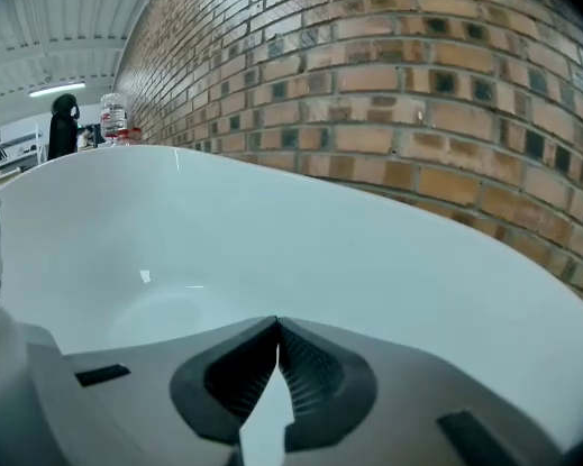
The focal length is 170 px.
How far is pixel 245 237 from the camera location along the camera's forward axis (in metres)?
0.425

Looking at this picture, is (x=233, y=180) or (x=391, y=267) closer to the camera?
(x=391, y=267)

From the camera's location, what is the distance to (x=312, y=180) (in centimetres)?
32.7

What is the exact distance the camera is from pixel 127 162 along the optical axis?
443mm

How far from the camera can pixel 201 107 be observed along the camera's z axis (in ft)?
1.575

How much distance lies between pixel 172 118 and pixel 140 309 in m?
0.846

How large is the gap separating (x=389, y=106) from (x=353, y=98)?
2.65 inches

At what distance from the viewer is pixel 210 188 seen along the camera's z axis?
0.473 m

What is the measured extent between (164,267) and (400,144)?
73.9 centimetres

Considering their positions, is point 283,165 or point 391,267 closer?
point 391,267

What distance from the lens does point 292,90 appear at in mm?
311

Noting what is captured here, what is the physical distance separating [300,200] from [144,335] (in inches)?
23.33

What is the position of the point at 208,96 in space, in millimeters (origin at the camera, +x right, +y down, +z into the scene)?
(-274, -470, 444)

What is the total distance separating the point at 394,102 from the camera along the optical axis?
228mm

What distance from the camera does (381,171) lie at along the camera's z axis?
0.286m

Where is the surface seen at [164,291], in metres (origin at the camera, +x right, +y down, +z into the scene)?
(-0.437, 0.206, 0.481)

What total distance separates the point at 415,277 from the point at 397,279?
2.9cm

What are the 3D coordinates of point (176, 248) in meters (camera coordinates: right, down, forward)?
(-0.395, 0.055, 0.512)

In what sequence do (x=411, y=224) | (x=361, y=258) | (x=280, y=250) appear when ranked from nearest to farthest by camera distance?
1. (x=411, y=224)
2. (x=361, y=258)
3. (x=280, y=250)

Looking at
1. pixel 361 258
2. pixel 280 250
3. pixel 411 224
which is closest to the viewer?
pixel 411 224

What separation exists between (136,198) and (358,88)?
72.5cm

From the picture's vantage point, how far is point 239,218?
430 mm

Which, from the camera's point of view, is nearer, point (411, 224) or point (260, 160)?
point (411, 224)
